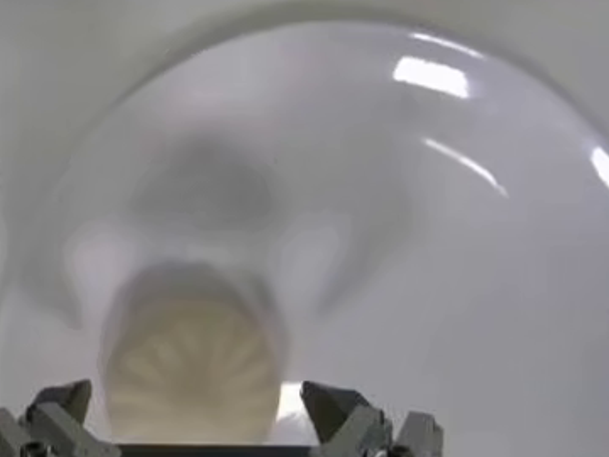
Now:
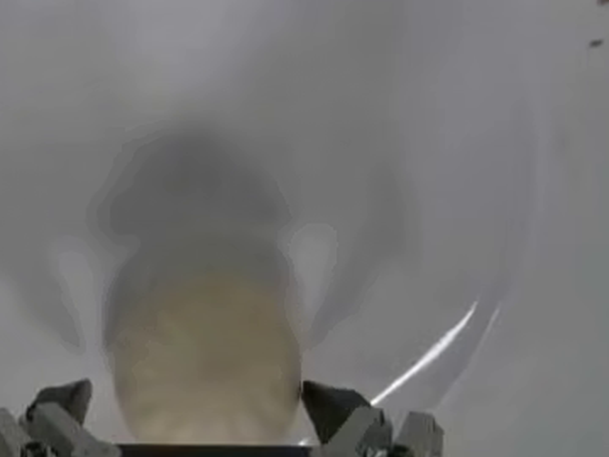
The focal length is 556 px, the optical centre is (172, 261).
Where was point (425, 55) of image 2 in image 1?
[595, 300]
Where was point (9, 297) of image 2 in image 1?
out of view
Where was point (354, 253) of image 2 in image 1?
out of view
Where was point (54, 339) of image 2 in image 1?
out of view
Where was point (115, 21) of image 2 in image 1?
[318, 240]
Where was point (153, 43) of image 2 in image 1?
[349, 262]
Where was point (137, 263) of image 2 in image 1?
out of view
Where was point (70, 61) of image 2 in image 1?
[272, 271]
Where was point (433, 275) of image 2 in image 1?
out of view
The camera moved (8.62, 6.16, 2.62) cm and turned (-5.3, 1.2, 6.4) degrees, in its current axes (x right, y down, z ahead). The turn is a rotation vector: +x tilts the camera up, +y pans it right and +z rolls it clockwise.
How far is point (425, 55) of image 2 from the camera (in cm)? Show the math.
Match in image 1: (595, 300)
Lens distortion: too large to triangulate
Estimated depth ≈ 23.9 cm
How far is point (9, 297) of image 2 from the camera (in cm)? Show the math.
Match in image 1: out of view, so can't triangulate
Estimated depth ≈ 24.9 cm
